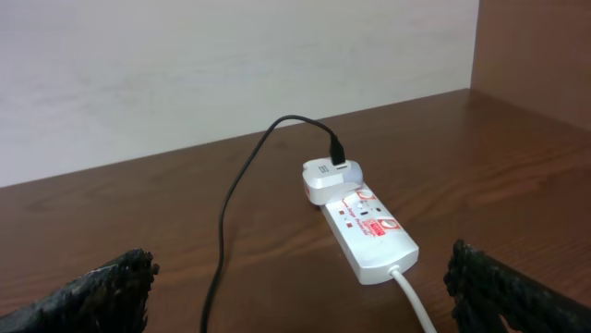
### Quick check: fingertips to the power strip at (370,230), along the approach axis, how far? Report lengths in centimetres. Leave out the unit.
17.7

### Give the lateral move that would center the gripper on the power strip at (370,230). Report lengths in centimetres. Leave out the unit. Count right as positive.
+7.8

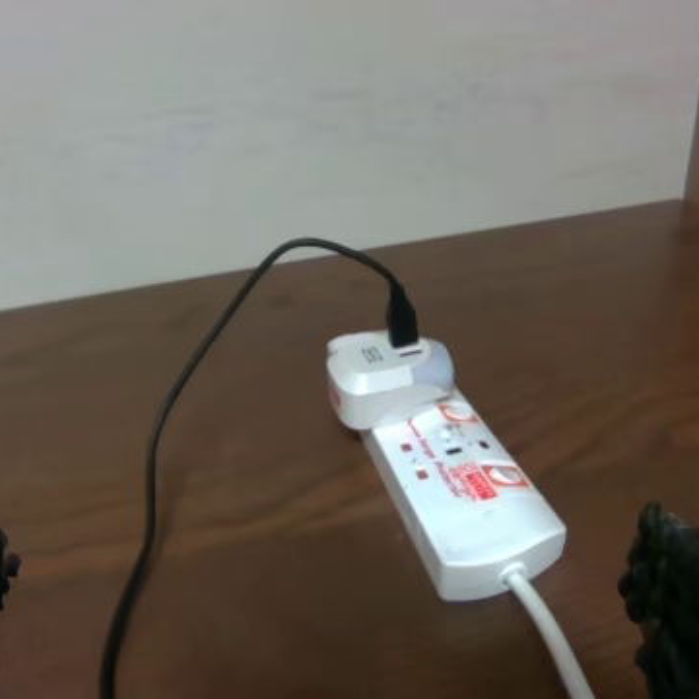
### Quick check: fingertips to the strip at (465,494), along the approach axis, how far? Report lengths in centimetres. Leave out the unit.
17.3

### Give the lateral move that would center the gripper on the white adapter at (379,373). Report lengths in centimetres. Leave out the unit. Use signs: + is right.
+4.1

